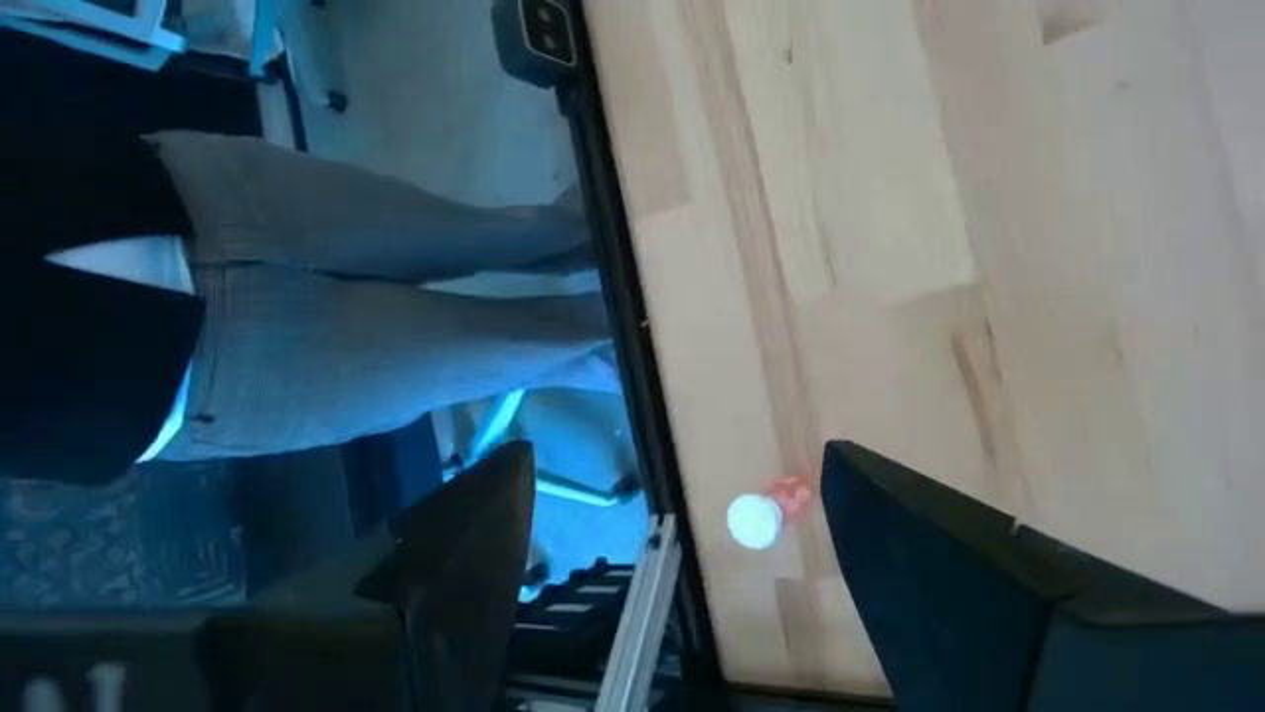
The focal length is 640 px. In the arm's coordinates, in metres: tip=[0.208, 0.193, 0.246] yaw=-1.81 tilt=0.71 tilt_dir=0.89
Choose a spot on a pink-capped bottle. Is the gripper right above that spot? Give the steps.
Pink-capped bottle: pixel (761, 513)
Going straight down, the gripper lands at: (966, 360)
Error right in the picture ~ -0.075 m
Error up in the picture ~ -0.073 m
Picture right, in the arm's axes = (cos(yaw), sin(yaw)) = (cos(-1.81), sin(-1.81)) = (-0.237, -0.972)
Picture up, in the arm's axes = (-sin(yaw), cos(yaw)) = (0.972, -0.237)
Move = error right * picture right + error up * picture up = -0.075 * (-0.237, -0.972) + (-0.073) * (0.972, -0.237) = (-0.053, 0.090) m
Target = tip + move = (0.208, 0.193) + (-0.053, 0.090) = (0.155, 0.283) m
Length of the move = sqrt((-0.053)**2 + 0.090**2) = 0.104 m
Lined up (within 0.02 m)? 0.104 >= 0.02, so no
